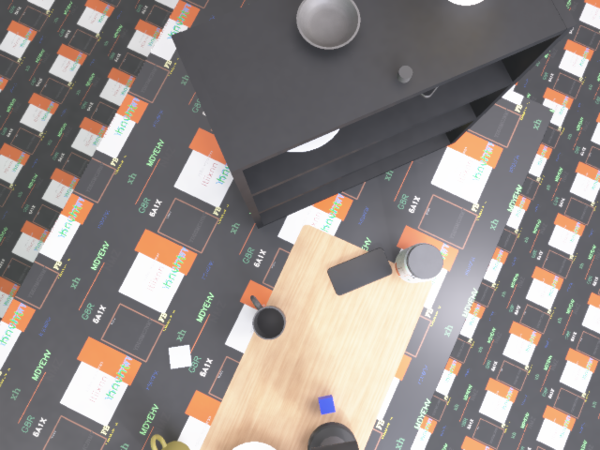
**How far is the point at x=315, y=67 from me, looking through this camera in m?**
0.725

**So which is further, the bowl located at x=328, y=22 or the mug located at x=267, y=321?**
mug

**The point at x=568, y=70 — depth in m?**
2.166

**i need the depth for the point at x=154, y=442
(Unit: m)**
1.108

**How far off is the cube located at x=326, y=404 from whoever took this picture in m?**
1.174

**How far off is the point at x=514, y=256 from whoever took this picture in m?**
2.054

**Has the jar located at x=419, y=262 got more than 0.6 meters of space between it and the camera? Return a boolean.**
True

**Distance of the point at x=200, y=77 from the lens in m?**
0.720

